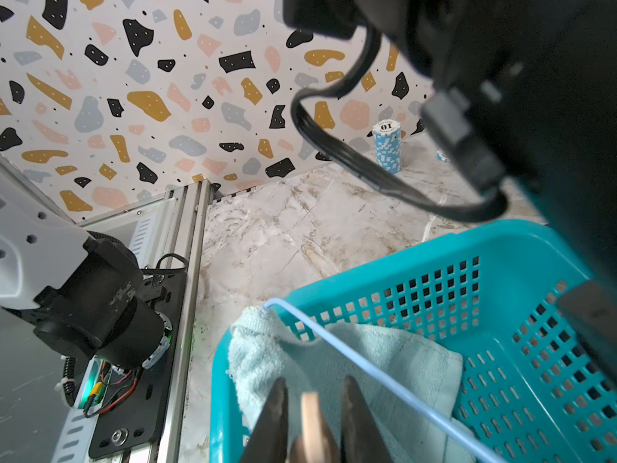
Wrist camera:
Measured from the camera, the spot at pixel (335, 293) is 220 millimeters away.
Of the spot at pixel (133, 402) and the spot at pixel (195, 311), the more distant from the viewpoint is the spot at pixel (195, 311).
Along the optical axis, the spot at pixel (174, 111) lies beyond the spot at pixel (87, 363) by 130 millimeters.
